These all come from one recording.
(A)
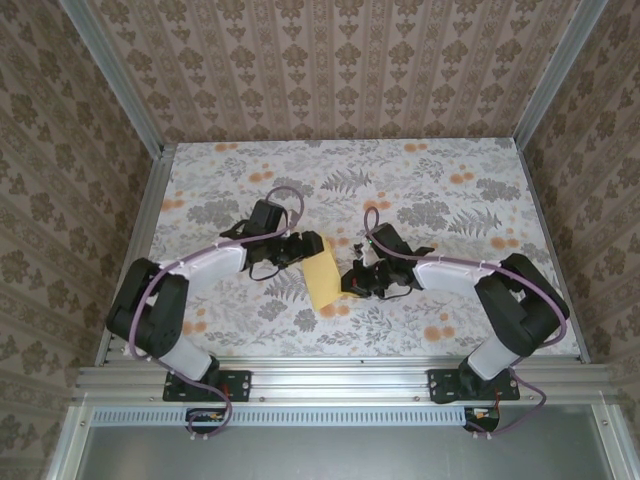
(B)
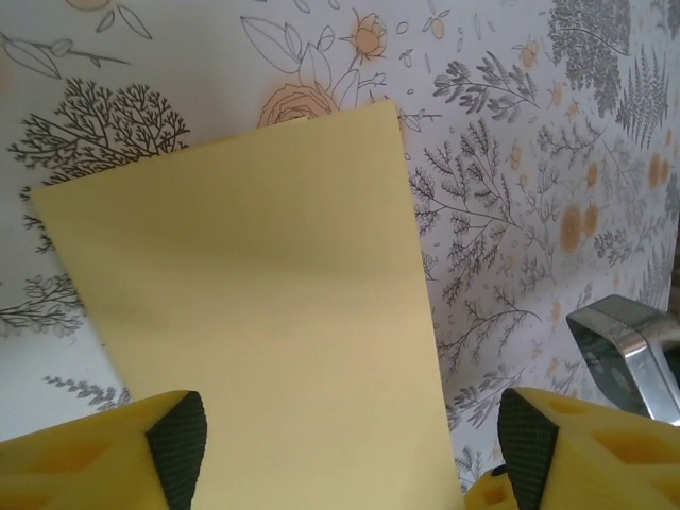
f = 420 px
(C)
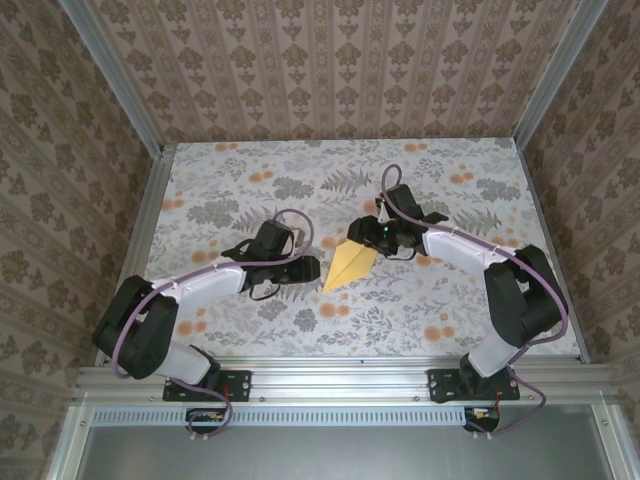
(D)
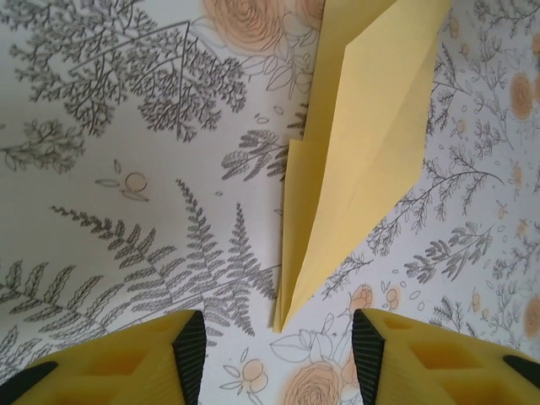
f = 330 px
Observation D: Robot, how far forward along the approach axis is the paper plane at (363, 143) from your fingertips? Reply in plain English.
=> 8.2 centimetres along the approach axis.
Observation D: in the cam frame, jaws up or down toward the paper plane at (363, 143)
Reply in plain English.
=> I'd say up.
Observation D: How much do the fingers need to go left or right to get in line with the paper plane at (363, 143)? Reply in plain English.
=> Best guess: 4.0 centimetres to the right.
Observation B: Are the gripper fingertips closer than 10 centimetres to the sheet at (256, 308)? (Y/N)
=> Y
